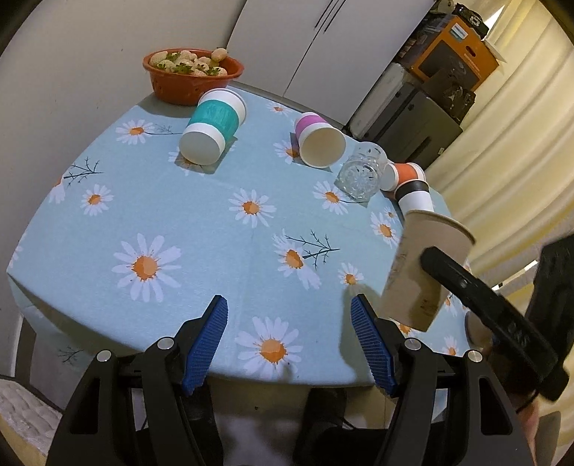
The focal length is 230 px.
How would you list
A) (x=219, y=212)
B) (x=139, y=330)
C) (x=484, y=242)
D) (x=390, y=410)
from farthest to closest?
(x=484, y=242) > (x=390, y=410) > (x=219, y=212) > (x=139, y=330)

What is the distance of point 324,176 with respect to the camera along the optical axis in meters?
0.361

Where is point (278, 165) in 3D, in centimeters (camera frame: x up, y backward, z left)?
(10.0, -32.7, 1.3)

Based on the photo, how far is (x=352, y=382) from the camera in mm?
190

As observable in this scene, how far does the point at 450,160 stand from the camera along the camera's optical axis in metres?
1.001

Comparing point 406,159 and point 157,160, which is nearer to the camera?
point 157,160

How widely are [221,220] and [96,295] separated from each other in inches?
5.84

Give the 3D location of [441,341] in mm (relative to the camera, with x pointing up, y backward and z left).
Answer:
(-168, -269, -242)

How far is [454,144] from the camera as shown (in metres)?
0.967

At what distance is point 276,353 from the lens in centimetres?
18.1

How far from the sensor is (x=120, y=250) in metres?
0.170

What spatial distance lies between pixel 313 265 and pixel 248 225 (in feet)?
0.279

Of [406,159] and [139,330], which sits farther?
[406,159]

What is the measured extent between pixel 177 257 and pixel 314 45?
1.544 meters

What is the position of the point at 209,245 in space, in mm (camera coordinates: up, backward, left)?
(-12, -214, 75)

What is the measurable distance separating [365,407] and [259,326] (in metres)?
0.684

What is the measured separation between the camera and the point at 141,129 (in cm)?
25.8

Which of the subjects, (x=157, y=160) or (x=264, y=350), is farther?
(x=157, y=160)

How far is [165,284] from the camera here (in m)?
0.175

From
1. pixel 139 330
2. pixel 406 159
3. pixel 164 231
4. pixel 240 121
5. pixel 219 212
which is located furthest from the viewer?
pixel 406 159

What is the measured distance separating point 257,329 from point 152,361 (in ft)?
0.444

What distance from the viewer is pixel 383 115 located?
1178mm

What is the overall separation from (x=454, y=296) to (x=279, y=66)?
157.3 centimetres
